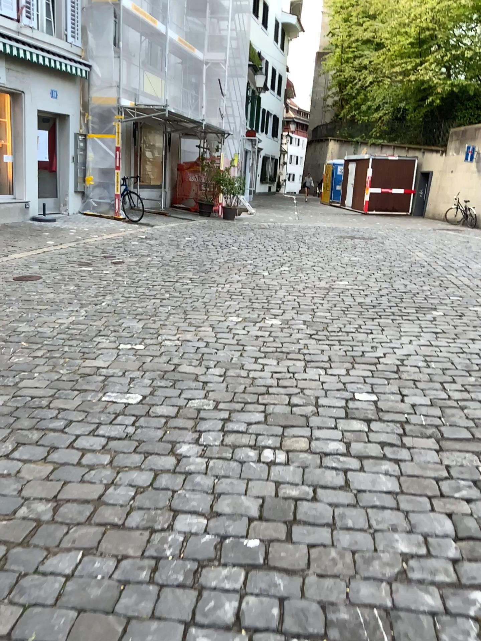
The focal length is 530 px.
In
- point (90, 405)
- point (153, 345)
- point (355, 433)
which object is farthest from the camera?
point (153, 345)

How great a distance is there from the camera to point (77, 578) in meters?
1.72

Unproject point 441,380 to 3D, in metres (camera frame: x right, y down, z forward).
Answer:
(1.26, 0.39, 3.37)

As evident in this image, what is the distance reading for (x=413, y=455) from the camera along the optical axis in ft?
8.17

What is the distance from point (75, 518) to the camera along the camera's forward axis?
2.01 metres

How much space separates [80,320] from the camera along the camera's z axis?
4.48 metres

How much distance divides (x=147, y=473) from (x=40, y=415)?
2.76 ft

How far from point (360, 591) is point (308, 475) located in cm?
66

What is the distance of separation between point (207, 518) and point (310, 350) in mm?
2052

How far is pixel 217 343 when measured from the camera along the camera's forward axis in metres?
4.01

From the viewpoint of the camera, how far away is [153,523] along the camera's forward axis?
1.99 m

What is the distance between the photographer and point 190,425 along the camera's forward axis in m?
2.74

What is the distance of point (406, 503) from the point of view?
2133 mm

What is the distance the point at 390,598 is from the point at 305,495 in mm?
568

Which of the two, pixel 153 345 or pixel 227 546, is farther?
pixel 153 345

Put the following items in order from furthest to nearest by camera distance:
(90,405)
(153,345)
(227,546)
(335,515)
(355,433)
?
(153,345), (90,405), (355,433), (335,515), (227,546)

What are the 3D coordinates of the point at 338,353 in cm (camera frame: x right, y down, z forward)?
(70, 25, 386)

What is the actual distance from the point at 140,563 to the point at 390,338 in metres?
2.93

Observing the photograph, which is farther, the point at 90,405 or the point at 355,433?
the point at 90,405

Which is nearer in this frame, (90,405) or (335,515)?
(335,515)

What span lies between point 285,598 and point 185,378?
1.84 m

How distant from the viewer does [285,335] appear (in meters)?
4.23

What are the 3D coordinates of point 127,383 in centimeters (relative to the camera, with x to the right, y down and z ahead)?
(-70, 39, 325)
